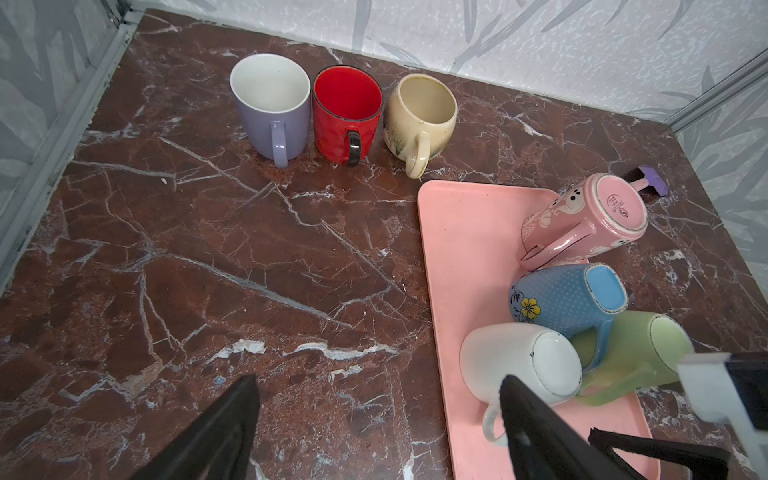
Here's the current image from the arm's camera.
Suppose the image were accidentally flipped left-to-right. On which side of centre would the green mug @ (649, 342) then be, right or left?
Answer: Left
If the white mug @ (526, 351) were pushed a little toward the right edge of the frame, would it get farther from the centre?
Answer: Yes
If the gripper needs to retreat from the white mug @ (526, 351), does it go left or right from the camera's viewpoint?
Answer: Left
